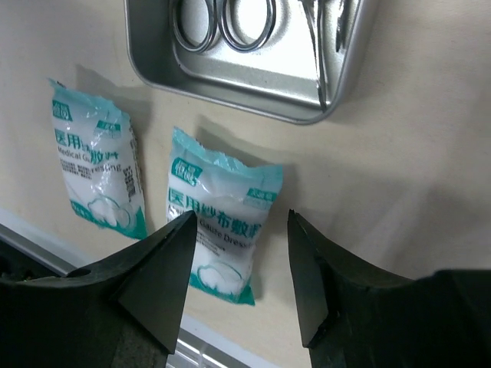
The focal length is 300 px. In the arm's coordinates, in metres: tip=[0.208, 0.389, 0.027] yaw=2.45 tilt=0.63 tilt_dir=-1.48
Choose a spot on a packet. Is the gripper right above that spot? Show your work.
Packet: at (231, 195)
Spot straight below the gripper: (241, 219)
Error right in the picture ≈ -0.001 m
Error up in the picture ≈ 0.016 m
Picture right, in the arm's axes = (cos(yaw), sin(yaw)) = (cos(2.45), sin(2.45)) = (-0.770, 0.638)
Picture up, in the arm's axes = (-sin(yaw), cos(yaw)) = (-0.638, -0.770)
Move = error right × picture right + error up × picture up = -0.001 × (-0.770, 0.638) + 0.016 × (-0.638, -0.770) = (-0.009, -0.013) m
Goal = tip + move = (0.208, 0.389) + (-0.009, -0.013) = (0.199, 0.376) m
Distance to move = √((-0.009)² + (-0.013)²) = 0.016 m
Lined up (within 0.02 m)? 0.016 < 0.02, so yes
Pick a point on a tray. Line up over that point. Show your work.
Tray: at (270, 80)
Spot straight below the gripper: (241, 219)
Error right in the picture ≈ 0.009 m
Error up in the picture ≈ 0.065 m
Picture right, in the arm's axes = (cos(yaw), sin(yaw)) = (cos(2.45), sin(2.45)) = (-0.770, 0.638)
Picture up, in the arm's axes = (-sin(yaw), cos(yaw)) = (-0.638, -0.770)
Move = error right × picture right + error up × picture up = 0.009 × (-0.770, 0.638) + 0.065 × (-0.638, -0.770) = (-0.048, -0.044) m
Goal = tip + move = (0.208, 0.389) + (-0.048, -0.044) = (0.160, 0.345) m
Distance to move = √((-0.048)² + (-0.044)²) = 0.065 m
Already lined up (within 0.02 m)? 0.065 ≥ 0.02, so no
